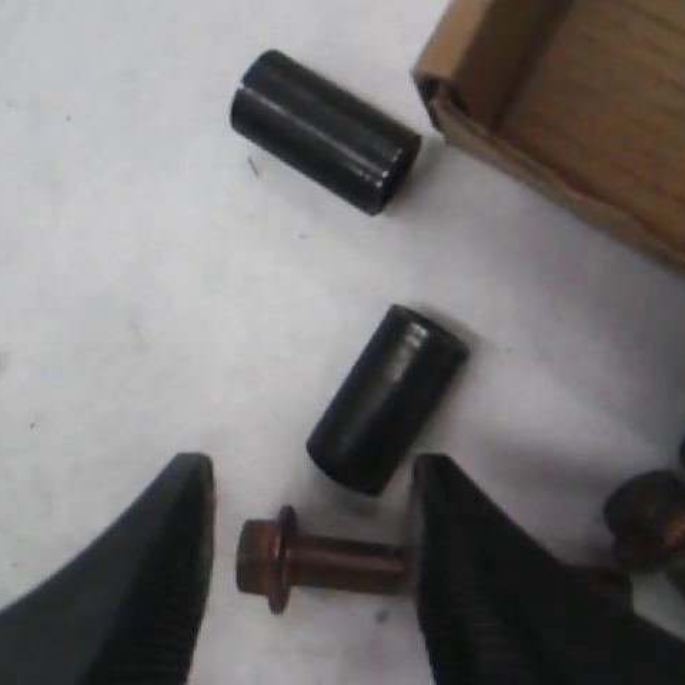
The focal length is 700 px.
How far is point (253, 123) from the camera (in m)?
0.14
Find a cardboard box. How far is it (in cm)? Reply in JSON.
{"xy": [625, 107], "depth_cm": 13.1}
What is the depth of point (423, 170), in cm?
14.3
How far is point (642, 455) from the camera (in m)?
0.14
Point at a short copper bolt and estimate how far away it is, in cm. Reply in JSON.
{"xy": [280, 557], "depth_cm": 13.9}
